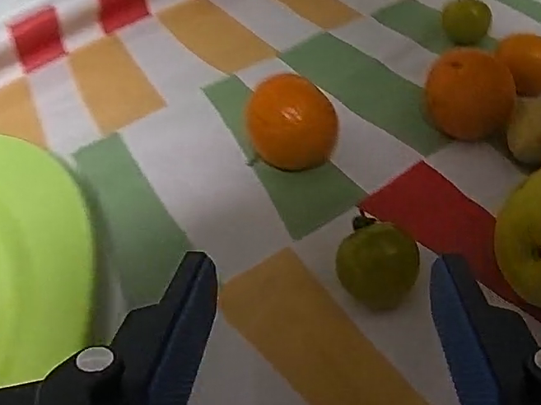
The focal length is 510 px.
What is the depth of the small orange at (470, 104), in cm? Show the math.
True size: about 4.1 cm
Edge pixels: (470, 48), (470, 140)
Apparent size = 140 - 48 = 92 px
Depth = focal length * true size / apparent size = 510 * 4.1 / 92 = 22.7 cm
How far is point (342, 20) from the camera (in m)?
0.313
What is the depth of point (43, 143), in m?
0.247
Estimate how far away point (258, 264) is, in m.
0.185
